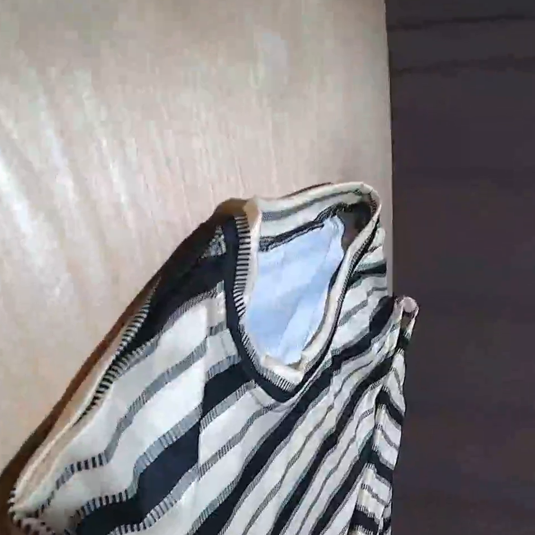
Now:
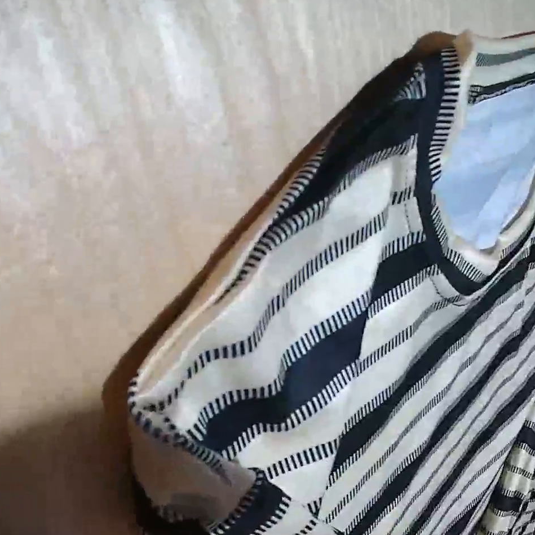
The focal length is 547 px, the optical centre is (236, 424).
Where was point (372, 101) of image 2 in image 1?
[185, 258]
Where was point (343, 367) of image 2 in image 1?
[185, 471]
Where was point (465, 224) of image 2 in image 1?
[273, 345]
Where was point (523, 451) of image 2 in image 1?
[360, 532]
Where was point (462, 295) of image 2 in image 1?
[279, 403]
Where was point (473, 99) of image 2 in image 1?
[265, 248]
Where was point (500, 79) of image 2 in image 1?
[286, 229]
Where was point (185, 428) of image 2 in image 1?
[59, 529]
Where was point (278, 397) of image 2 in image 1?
[134, 500]
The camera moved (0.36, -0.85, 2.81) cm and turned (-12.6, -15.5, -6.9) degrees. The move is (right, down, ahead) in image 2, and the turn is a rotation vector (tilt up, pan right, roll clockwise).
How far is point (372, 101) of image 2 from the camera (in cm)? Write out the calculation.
Match in image 1: (185, 258)
Lens distortion: too large to triangulate
Estimated depth ≈ 14.6 cm
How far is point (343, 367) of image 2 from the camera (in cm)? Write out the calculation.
Match in image 1: (185, 471)
Lens distortion: small
Without the rotation = (185, 471) rotated by (12.6, 15.5, 6.9) degrees = (337, 352)
Parallax in y = 352 - 367 = -15 px
Pixels from centre = 352 - 424 = -72 px
Depth = (focal length · move down - pixels from centre · move ahead) / parallax = (547 · (-0.85) - (-72) · 2.81) / (-15) = (-464.95 - (-202.32)) / (-15) = -262.63 / (-15) = 17.5 cm
